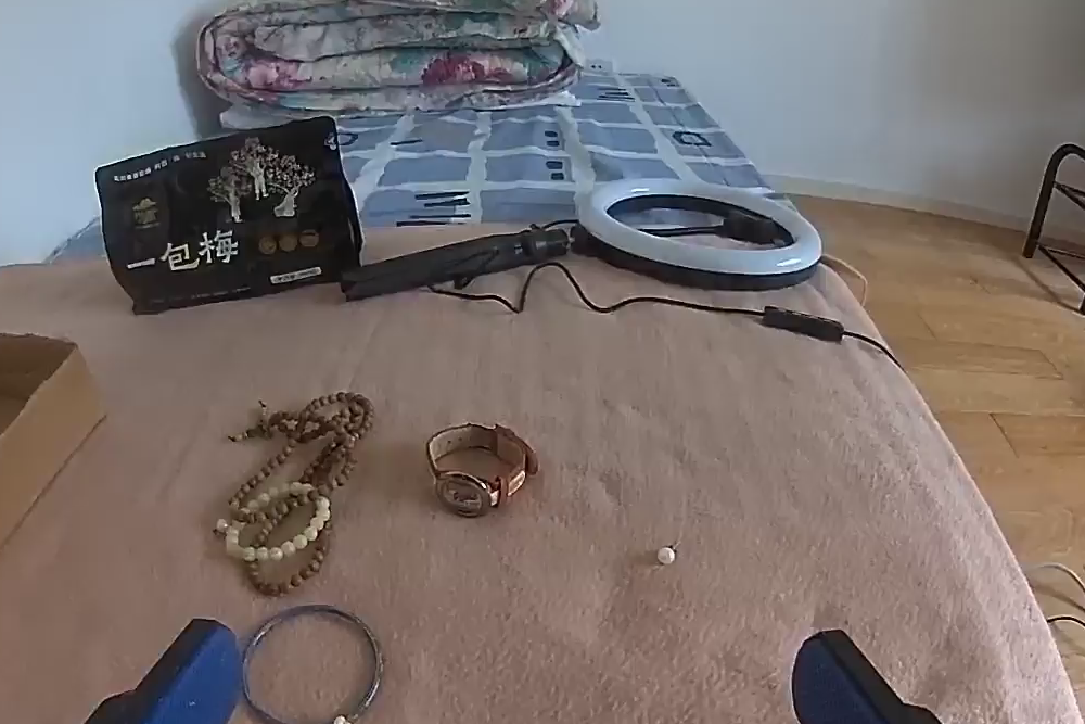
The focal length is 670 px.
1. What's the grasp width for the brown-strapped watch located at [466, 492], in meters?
0.059 meters
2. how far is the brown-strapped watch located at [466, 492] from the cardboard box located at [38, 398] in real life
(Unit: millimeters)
292 millimeters
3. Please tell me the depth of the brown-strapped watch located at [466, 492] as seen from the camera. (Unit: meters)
0.362 meters
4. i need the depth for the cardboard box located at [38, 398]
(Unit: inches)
14.2 inches
